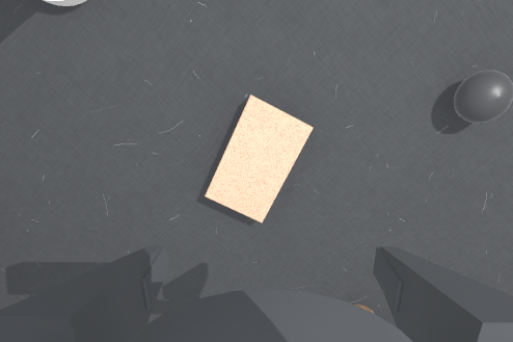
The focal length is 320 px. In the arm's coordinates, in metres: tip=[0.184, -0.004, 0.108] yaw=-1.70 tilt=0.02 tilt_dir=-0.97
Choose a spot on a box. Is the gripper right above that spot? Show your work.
Box: at (258, 159)
Where the gripper would land: (266, 168)
Offset right in the image ≈ -0.007 m
Offset up in the image ≈ 0.008 m
Image right, in the arm's axes = (cos(yaw), sin(yaw)) = (cos(-1.70), sin(-1.70)) = (-0.129, -0.992)
Image up, in the arm's axes = (-sin(yaw), cos(yaw)) = (0.992, -0.129)
Move = offset right × image right + offset up × image up = -0.007 × (-0.129, -0.992) + 0.008 × (0.992, -0.129) = (0.009, 0.006) m
New position = tip + move = (0.184, -0.004) + (0.009, 0.006) = (0.193, 0.002) m
Length of the move = √(0.009² + 0.006²) = 0.011 m
Lined up (within 0.02 m)? 0.011 < 0.02, so yes
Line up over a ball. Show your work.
Ball: at (484, 96)
Where the gripper would land: (266, 168)
Offset right in the image ≈ 0.178 m
Offset up in the image ≈ 0.059 m
Image right, in the arm's axes = (cos(yaw), sin(yaw)) = (cos(-1.70), sin(-1.70)) = (-0.129, -0.992)
Image up, in the arm's axes = (-sin(yaw), cos(yaw)) = (0.992, -0.129)
Move = offset right × image right + offset up × image up = 0.178 × (-0.129, -0.992) + 0.059 × (0.992, -0.129) = (0.036, -0.184) m
New position = tip + move = (0.184, -0.004) + (0.036, -0.184) = (0.220, -0.188) m
Length of the move = √(0.036² + (-0.184)²) = 0.187 m
Lined up to begin with (within 0.02 m)? 0.187 ≥ 0.02, so no
